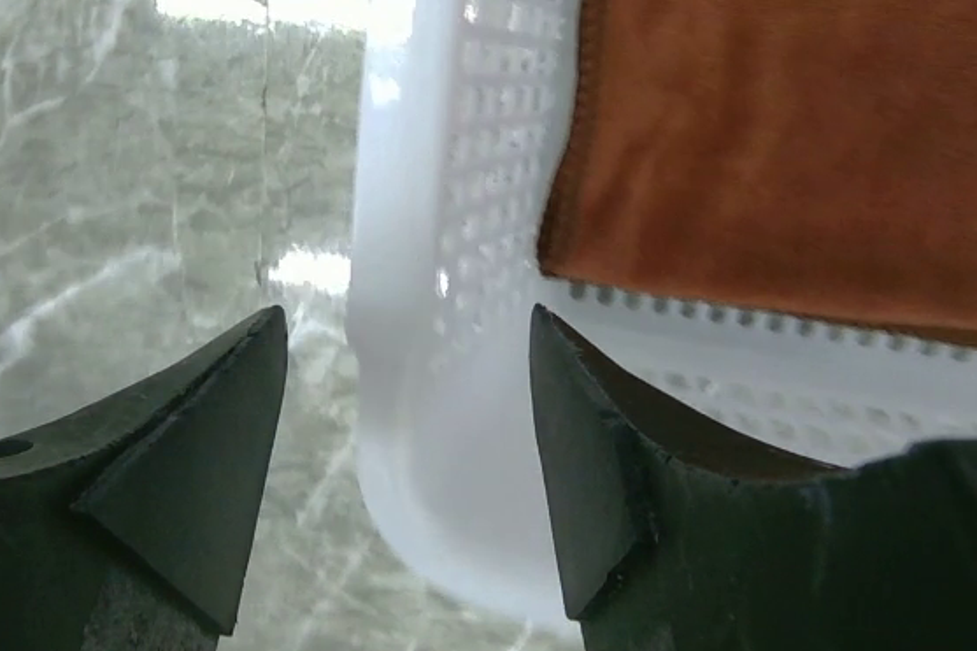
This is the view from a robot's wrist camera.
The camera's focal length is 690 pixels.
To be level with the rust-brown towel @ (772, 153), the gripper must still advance 72mm.
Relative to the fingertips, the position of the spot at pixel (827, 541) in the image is lower.
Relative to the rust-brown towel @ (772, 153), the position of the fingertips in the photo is lower.
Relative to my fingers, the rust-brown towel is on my right.
